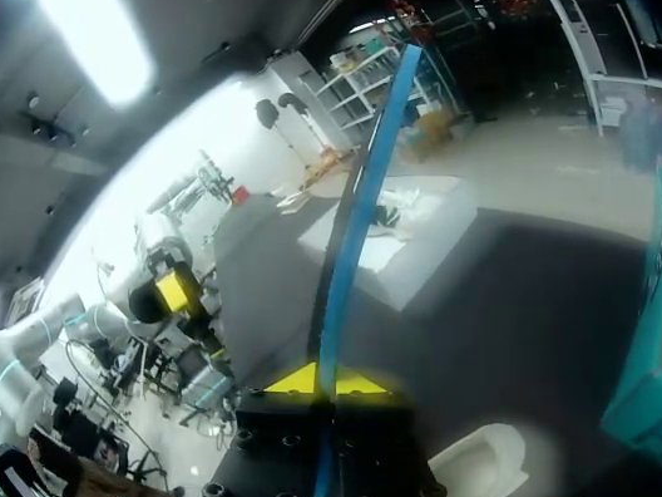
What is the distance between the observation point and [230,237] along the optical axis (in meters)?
2.089

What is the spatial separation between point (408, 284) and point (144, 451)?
329.1 cm

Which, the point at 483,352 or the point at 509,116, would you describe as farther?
the point at 509,116

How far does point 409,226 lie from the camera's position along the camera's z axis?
0.571 meters

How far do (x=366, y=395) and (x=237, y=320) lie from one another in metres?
0.851

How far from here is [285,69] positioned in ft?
13.881

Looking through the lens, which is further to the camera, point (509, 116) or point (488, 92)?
point (488, 92)

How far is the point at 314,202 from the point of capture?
1306 mm

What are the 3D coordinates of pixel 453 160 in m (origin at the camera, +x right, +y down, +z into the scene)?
(1.323, -0.982, 2.559)

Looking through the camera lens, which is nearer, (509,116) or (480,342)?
(480,342)

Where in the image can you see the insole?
(357, 215)

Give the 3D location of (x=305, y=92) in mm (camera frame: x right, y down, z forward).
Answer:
(-485, -3023, 4466)

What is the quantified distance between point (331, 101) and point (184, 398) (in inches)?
203.68

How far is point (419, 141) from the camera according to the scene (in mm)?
2849

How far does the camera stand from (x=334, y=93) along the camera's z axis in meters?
4.487

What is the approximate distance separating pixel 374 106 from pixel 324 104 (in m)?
1.308

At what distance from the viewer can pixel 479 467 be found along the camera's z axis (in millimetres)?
141

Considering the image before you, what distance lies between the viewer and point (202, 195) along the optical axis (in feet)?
12.317
